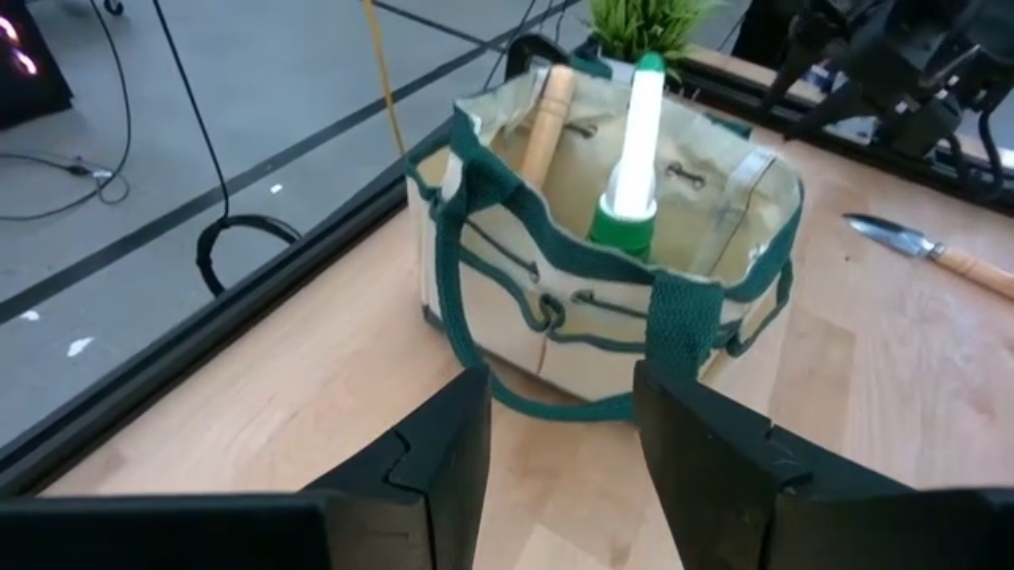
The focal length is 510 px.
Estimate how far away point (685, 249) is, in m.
0.31
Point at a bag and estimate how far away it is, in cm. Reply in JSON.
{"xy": [575, 309], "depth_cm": 21.9}
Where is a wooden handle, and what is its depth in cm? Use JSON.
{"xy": [561, 81], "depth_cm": 29.9}
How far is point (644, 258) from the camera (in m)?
0.26
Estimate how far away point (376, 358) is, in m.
0.32
